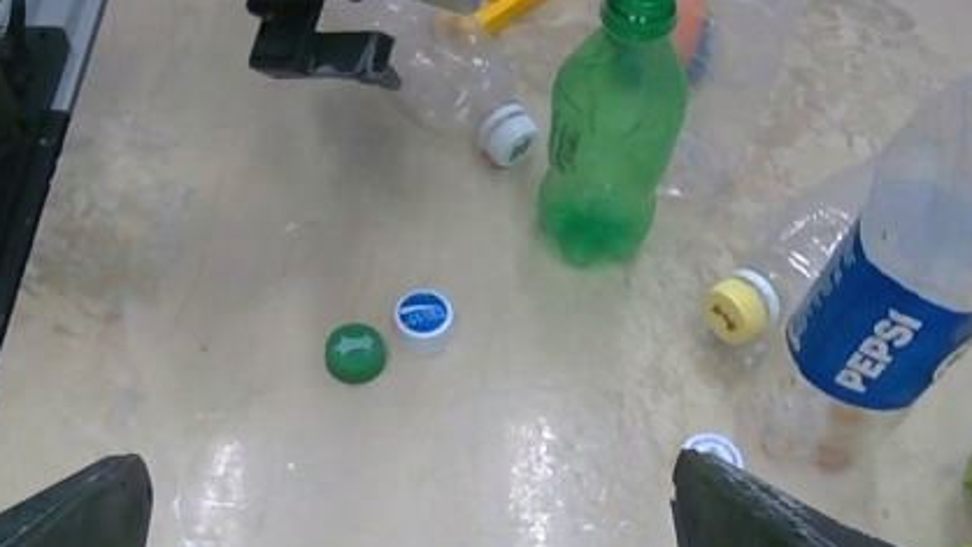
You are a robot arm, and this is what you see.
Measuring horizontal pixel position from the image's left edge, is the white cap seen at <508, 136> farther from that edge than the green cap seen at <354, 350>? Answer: Yes
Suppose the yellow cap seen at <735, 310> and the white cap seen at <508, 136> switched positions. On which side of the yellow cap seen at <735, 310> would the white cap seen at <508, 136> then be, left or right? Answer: Right
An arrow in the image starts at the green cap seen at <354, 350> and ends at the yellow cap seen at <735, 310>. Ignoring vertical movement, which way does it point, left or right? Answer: Right
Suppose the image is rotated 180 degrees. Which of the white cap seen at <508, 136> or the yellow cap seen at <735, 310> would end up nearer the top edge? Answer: The yellow cap
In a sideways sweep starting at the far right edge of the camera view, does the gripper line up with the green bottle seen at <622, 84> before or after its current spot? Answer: Before
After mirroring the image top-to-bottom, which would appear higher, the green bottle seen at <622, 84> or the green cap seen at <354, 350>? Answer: The green cap
